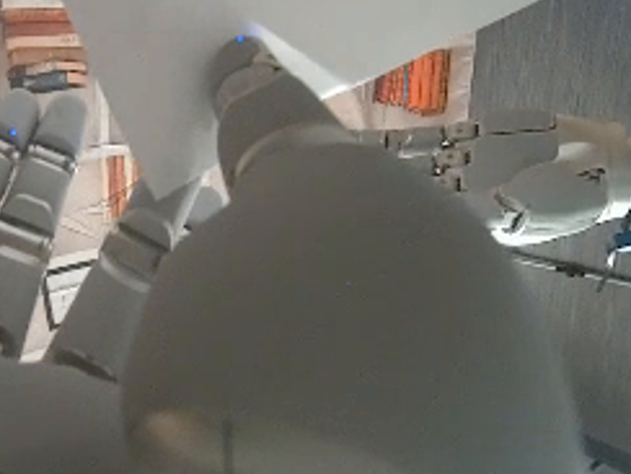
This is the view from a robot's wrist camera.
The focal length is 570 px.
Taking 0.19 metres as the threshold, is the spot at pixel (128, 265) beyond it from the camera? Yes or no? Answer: no
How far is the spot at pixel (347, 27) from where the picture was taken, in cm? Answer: 15.6
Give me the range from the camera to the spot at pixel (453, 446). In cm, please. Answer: 5.5
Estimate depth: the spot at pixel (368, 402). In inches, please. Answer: 2.2
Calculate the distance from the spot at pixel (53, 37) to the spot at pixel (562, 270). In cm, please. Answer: 202.0
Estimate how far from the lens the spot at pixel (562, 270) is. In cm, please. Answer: 236.0
